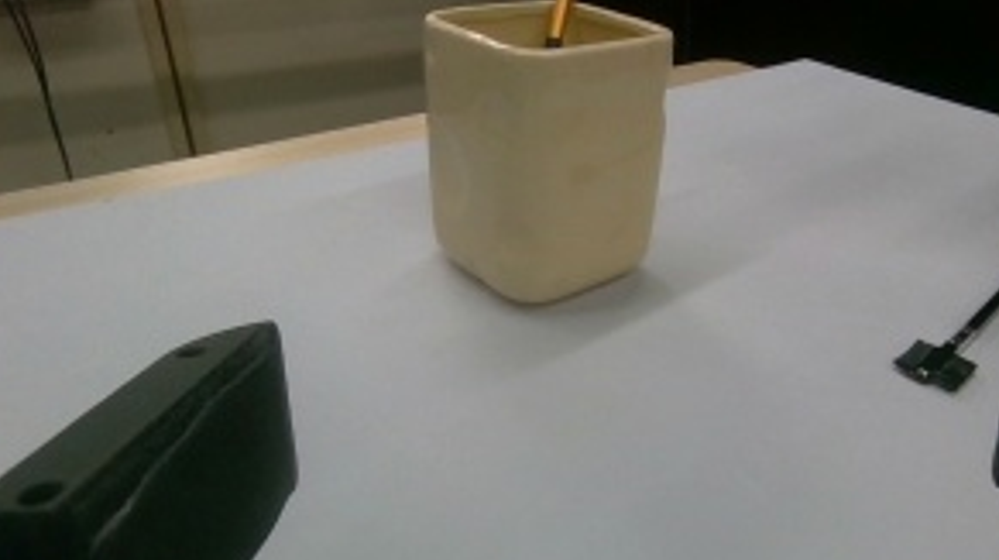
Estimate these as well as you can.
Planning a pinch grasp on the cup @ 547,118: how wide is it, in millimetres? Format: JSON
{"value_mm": 97}

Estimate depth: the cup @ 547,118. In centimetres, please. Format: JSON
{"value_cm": 26.8}

